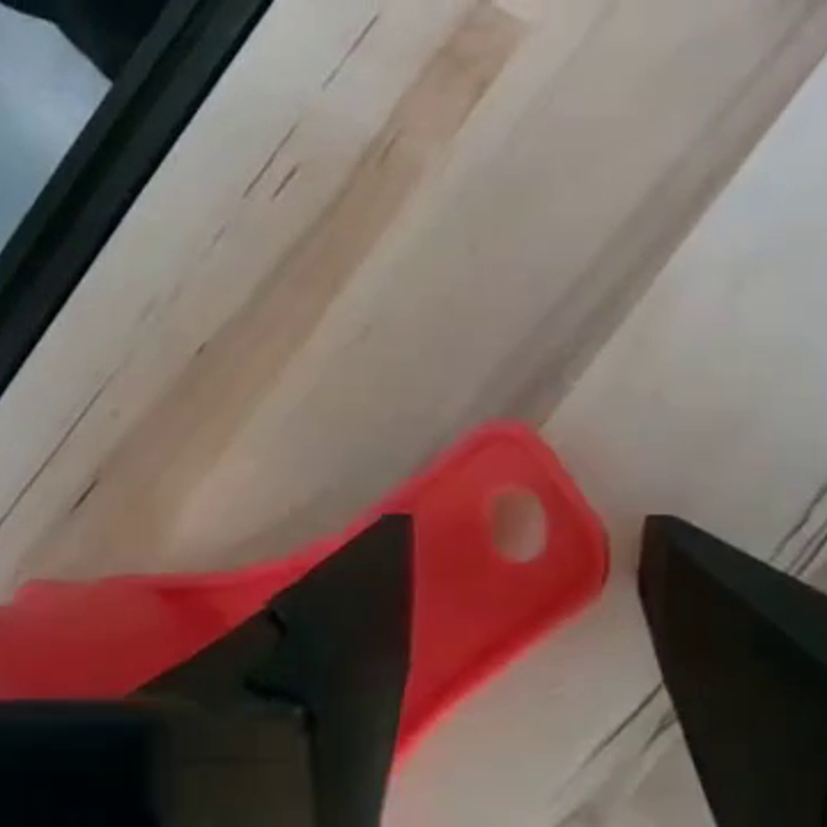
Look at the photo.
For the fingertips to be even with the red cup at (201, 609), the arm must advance 1.0 cm.
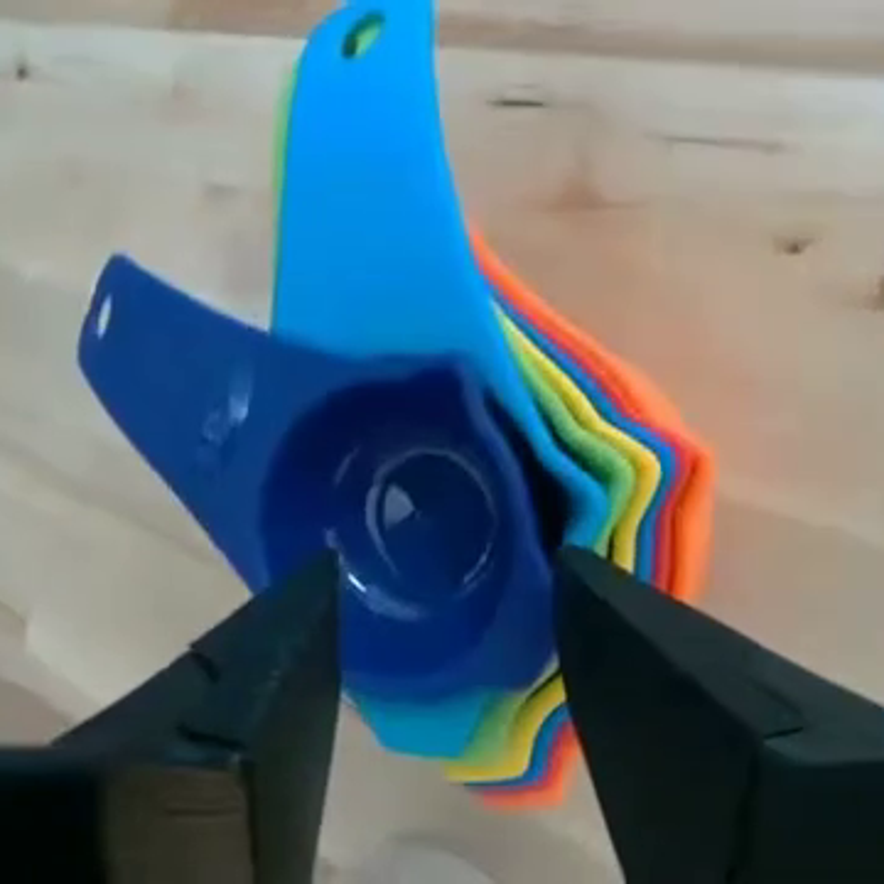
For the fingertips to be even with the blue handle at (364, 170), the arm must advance 4.9 cm.
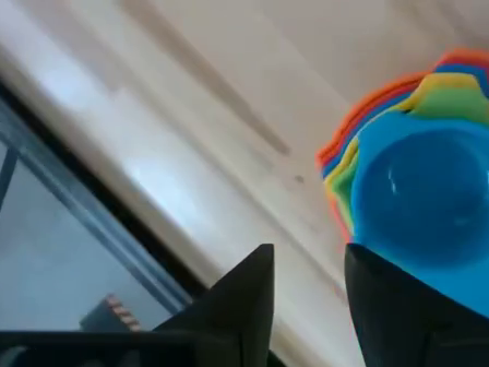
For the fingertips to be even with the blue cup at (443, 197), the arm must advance 3.5 cm.
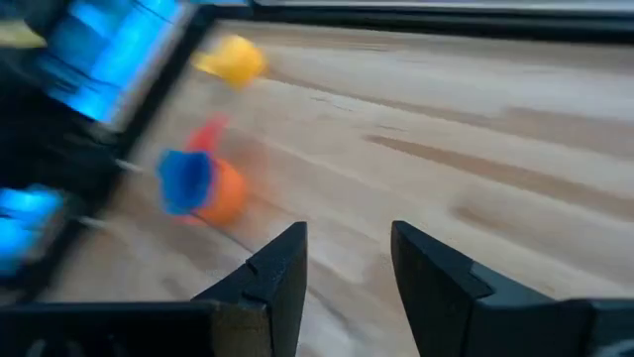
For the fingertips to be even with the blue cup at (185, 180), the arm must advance 25.5 cm.
